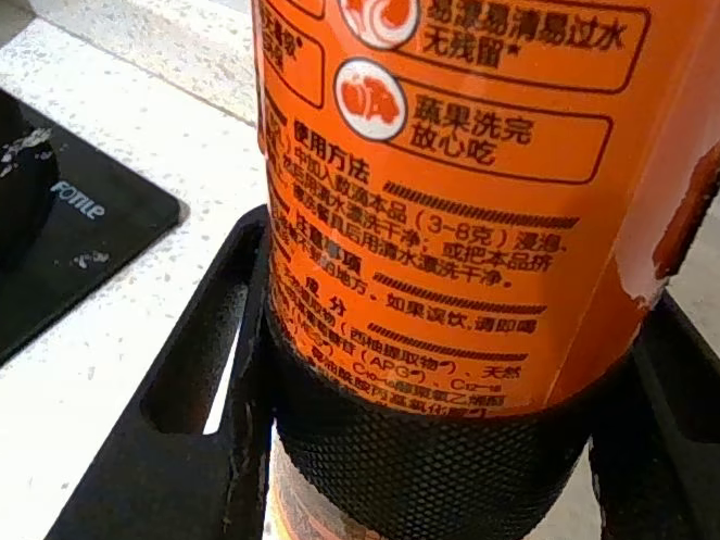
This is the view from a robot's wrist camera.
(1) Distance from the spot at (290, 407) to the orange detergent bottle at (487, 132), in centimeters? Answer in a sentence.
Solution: The distance is about 4.8cm.
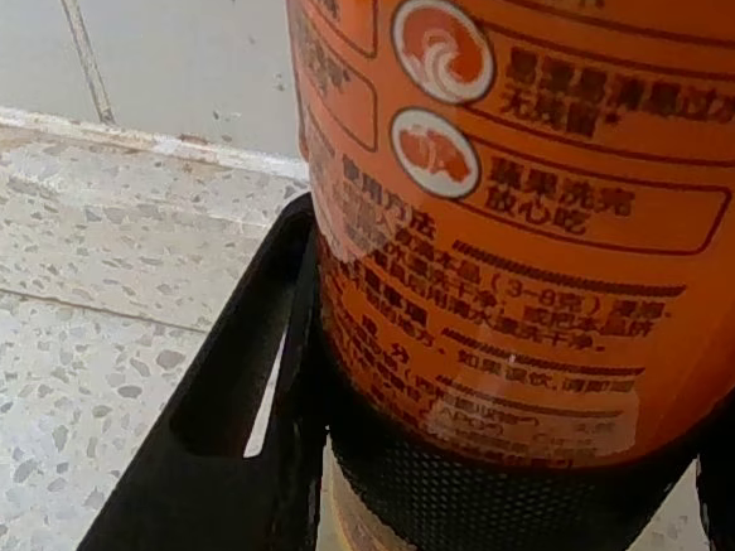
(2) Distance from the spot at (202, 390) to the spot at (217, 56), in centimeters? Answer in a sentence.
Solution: The distance is about 8.7cm.
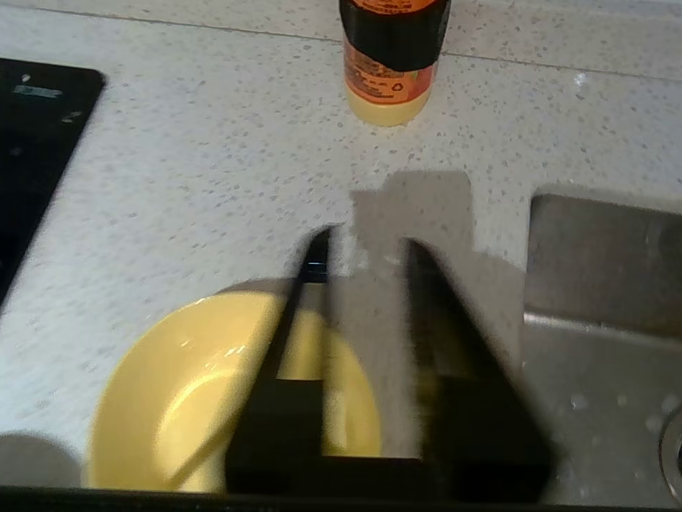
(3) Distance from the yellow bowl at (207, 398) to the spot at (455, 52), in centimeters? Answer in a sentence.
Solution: The distance is about 26.1cm.
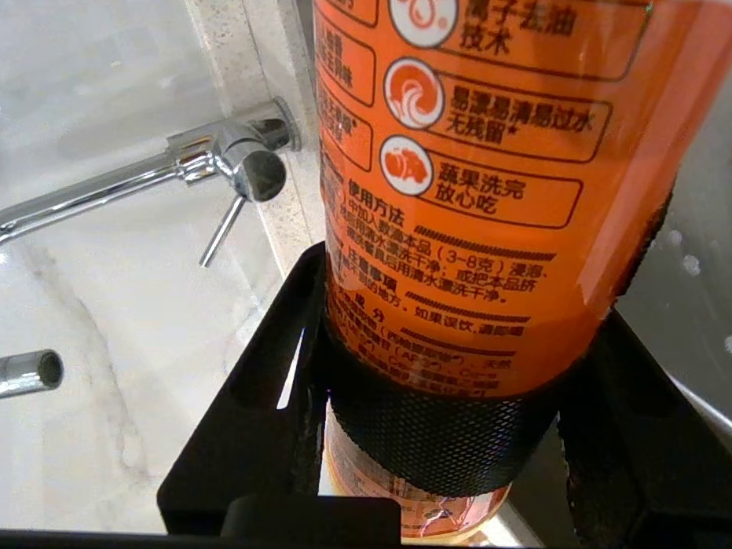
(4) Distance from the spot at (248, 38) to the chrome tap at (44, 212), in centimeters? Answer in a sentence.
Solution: The distance is about 22.3cm.
